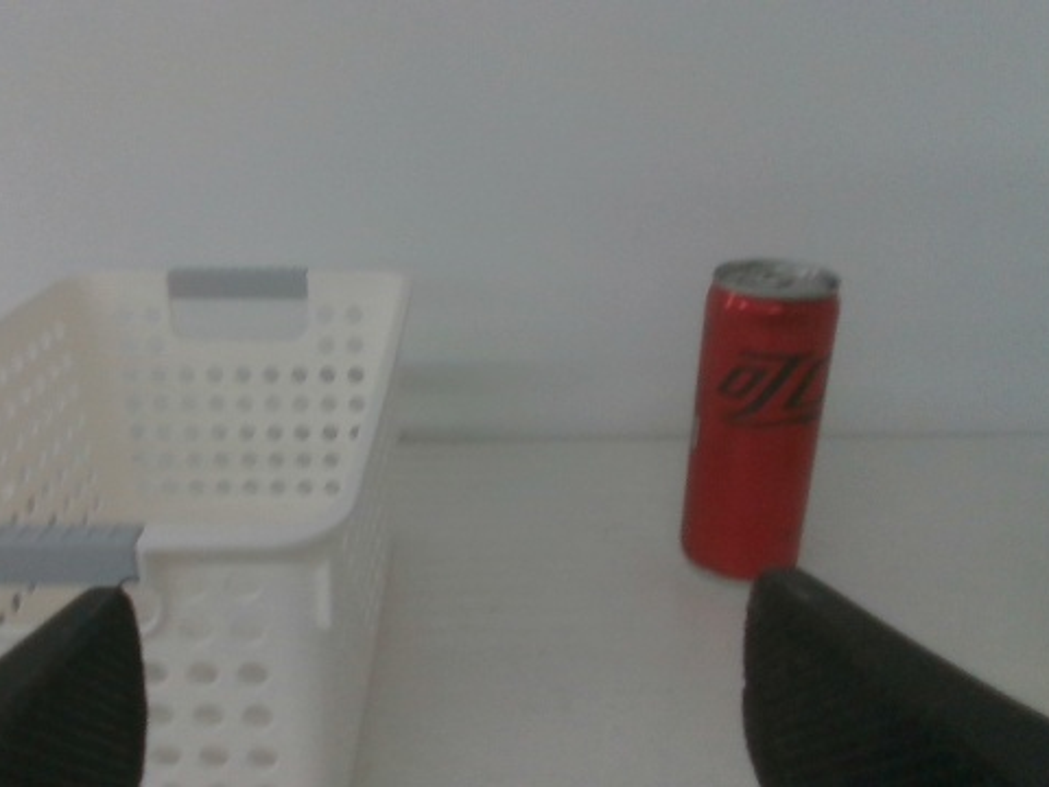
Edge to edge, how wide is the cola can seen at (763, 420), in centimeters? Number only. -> 5.3
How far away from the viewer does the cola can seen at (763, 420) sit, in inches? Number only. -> 17.4
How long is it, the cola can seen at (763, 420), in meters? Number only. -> 0.153
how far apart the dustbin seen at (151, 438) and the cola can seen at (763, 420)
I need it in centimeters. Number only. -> 32.0
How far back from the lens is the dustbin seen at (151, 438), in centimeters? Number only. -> 54.6
